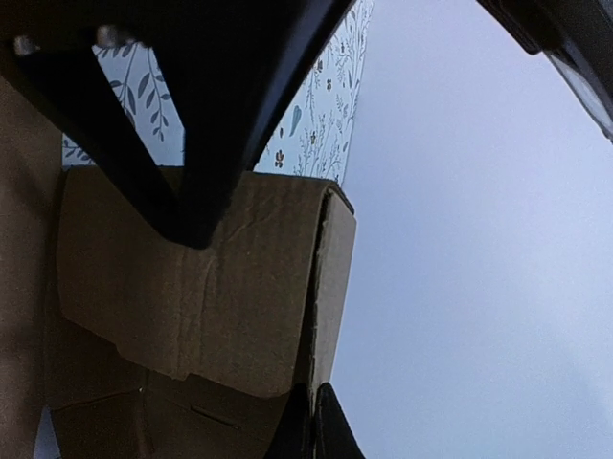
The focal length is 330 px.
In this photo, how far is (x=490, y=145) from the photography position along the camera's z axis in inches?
16.81

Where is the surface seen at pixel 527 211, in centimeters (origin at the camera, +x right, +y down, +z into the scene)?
(32.4, -2.3, 40.9)

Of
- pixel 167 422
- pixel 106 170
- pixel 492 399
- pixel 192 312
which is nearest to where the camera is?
pixel 106 170

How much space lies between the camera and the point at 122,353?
93 millimetres

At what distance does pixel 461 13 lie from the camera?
1.412 ft

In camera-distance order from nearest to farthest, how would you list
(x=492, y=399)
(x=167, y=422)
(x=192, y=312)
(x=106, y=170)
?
(x=106, y=170)
(x=192, y=312)
(x=167, y=422)
(x=492, y=399)

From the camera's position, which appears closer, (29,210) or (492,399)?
(29,210)

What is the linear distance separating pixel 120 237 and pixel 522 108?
1.756ft

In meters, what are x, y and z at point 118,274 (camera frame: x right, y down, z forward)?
(-0.061, 0.015, 0.092)

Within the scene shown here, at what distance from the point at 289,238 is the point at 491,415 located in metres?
0.549

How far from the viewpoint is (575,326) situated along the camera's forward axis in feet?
1.236

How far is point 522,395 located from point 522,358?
0.070 metres

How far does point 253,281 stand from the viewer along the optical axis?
0.082 meters

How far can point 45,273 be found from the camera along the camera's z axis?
98 mm

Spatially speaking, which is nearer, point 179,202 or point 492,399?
point 179,202

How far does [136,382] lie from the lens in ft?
0.494

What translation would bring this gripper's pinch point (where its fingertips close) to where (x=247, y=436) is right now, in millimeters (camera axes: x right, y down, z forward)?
(-31, 49, 42)

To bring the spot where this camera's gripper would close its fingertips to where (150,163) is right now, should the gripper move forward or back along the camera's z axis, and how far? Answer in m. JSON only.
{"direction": "back", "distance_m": 0.020}

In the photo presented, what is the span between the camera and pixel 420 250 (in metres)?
0.464

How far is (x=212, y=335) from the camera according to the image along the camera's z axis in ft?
0.276

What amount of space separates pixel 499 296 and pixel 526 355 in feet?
0.367

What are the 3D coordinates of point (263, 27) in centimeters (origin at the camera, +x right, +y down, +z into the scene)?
(-0.4, -1.9, 2.7)

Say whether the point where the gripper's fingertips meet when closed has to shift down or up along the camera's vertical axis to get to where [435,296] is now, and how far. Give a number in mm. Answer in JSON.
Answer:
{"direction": "down", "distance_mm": 51}

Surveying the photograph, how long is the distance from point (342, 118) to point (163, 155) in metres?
0.325

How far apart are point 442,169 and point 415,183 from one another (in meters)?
0.046

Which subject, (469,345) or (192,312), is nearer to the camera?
(192,312)

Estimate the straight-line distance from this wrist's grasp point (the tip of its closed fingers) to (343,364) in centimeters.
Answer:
44.6
